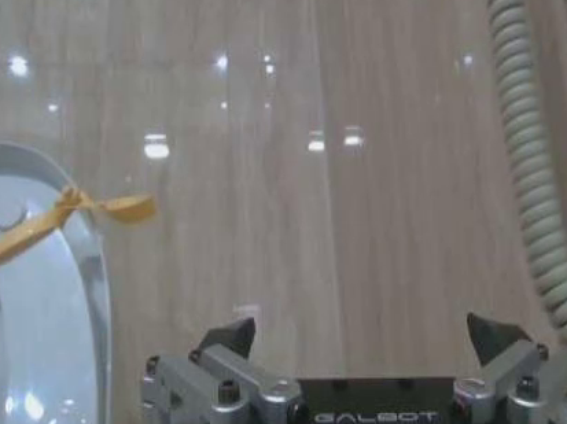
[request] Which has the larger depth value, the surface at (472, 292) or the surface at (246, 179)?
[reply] The surface at (246, 179)
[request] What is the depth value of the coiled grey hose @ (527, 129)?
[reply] Roughly 0.177m
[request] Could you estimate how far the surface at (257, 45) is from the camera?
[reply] Roughly 0.916m
